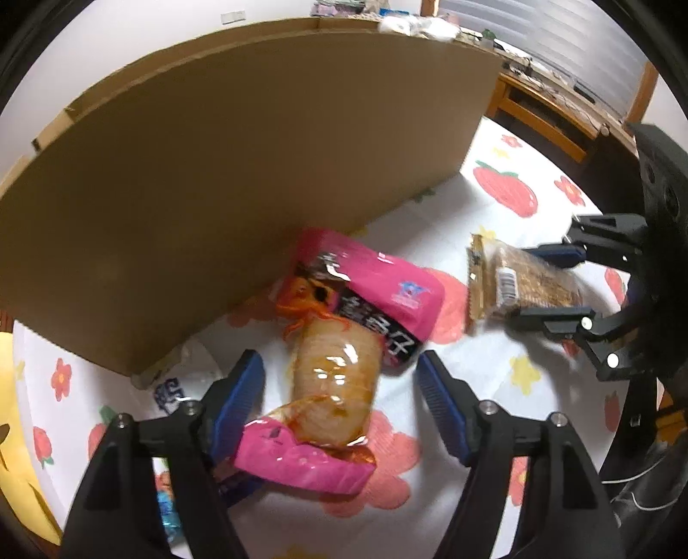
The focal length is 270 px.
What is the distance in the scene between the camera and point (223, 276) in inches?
4.43

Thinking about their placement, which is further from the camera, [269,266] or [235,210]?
[269,266]

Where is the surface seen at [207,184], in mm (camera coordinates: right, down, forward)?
(-43, -32, 72)

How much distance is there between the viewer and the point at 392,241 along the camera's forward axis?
0.550ft

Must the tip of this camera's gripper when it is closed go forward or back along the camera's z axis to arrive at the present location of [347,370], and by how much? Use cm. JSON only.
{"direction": "back", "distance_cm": 3.8}

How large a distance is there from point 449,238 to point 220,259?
0.481ft

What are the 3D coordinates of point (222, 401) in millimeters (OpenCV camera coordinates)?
(-39, 38, 74)

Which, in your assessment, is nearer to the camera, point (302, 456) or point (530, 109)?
point (302, 456)

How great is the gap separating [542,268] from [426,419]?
12.1 cm

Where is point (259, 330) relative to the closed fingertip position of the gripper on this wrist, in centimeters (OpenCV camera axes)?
(-4.3, -1.1, 0.4)

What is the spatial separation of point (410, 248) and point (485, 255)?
4.9cm

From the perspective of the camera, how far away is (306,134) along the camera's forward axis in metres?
0.083

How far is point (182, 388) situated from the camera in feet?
0.322

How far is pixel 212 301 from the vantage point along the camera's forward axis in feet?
0.394

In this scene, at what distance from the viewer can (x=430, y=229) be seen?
0.576 feet

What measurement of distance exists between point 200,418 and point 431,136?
17.9cm

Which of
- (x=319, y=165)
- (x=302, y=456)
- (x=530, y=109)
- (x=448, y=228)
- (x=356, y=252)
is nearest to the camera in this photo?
(x=302, y=456)

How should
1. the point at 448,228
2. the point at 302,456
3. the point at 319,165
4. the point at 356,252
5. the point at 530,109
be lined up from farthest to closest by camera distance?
the point at 530,109 → the point at 448,228 → the point at 356,252 → the point at 319,165 → the point at 302,456

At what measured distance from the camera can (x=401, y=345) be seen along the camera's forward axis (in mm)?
115

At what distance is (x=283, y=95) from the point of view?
0.063 metres

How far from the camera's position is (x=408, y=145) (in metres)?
0.129

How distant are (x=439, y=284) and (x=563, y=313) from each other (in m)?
0.079

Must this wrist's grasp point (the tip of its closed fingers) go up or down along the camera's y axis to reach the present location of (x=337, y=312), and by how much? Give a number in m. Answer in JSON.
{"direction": "up", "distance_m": 0.023}

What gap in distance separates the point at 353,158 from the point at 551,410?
7.29 inches

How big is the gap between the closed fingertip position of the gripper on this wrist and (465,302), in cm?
8.1

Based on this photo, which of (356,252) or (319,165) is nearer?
(319,165)

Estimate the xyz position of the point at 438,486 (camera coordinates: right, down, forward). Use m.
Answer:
(0.048, 0.099, 0.095)
